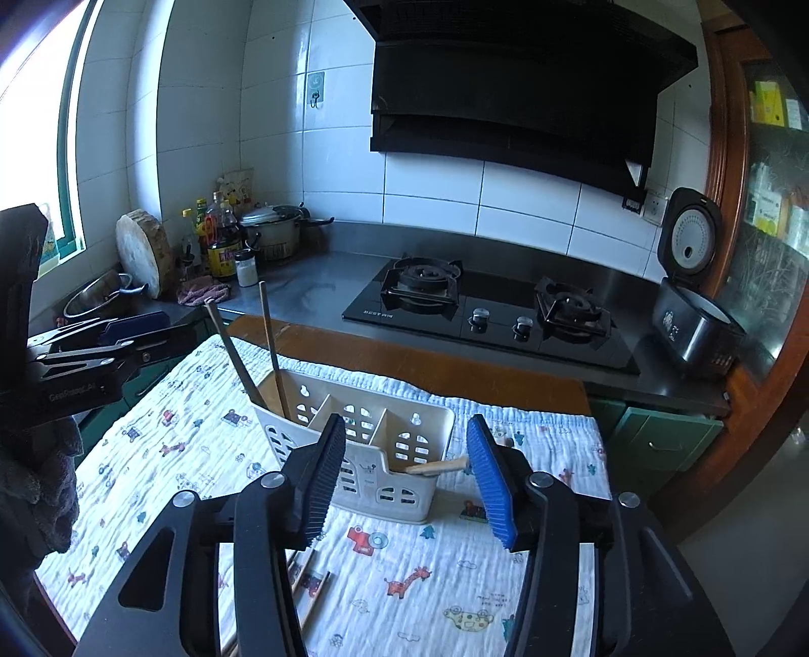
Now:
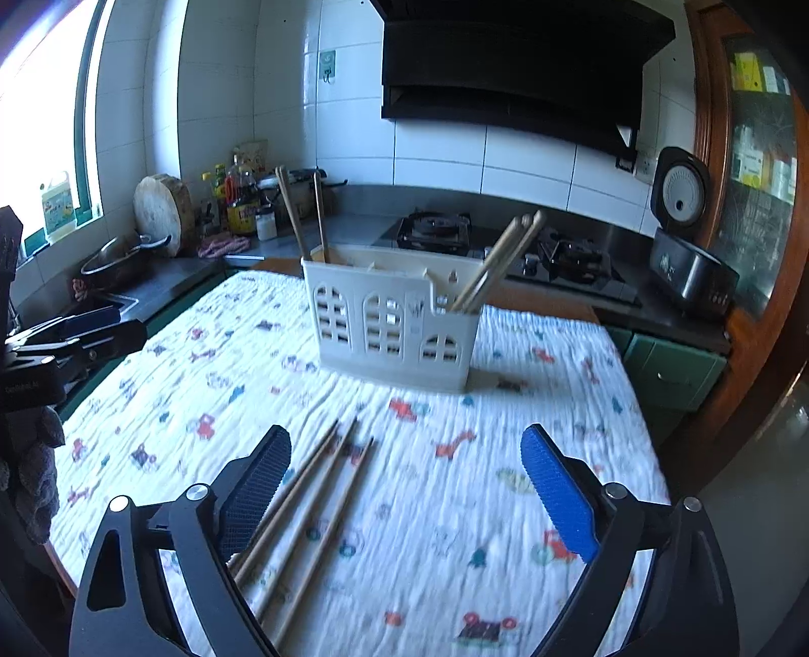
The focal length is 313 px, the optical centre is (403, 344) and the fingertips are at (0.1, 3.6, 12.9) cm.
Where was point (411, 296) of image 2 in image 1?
[361, 459]
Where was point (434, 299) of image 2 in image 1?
[385, 465]
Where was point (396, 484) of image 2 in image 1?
[348, 618]
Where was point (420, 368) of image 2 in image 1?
[379, 505]
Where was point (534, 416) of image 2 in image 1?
[495, 549]
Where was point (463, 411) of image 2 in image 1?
[421, 544]
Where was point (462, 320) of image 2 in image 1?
[419, 480]
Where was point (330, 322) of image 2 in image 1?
[285, 455]
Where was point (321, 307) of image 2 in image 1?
[274, 441]
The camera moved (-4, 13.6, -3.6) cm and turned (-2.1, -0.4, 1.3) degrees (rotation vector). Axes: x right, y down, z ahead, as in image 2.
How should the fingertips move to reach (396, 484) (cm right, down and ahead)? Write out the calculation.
In image 1: (348, 618)
Lens distortion: too large to triangulate
Depth by eye ≈ 26.1 cm
Right of the camera ≈ -0.6 cm
Down from the camera ≈ 12.7 cm
From the fingertips = (right, down, depth) − fingertips = (-0.6, 12.7, 26.1) − (0.1, 3.6, 12.9) = (-0.7, 9.1, 13.2) cm
Between the fingers? no
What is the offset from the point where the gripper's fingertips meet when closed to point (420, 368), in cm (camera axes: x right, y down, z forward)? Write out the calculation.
In image 1: (379, 505)
Lens distortion: too large to triangulate
Depth by eye ≈ 34.6 cm
Right of the camera = (x − centre x) × depth ÷ focal length = (420 − 403) × 34.6 ÷ 313 = 1.9 cm
Down from the camera = (y − centre y) × depth ÷ focal length = (368 − 344) × 34.6 ÷ 313 = 2.7 cm
From the fingertips = (right, down, depth) − fingertips = (1.9, 2.7, 34.6) − (0.1, 3.6, 12.9) = (1.8, -0.9, 21.7) cm
Between the fingers? no
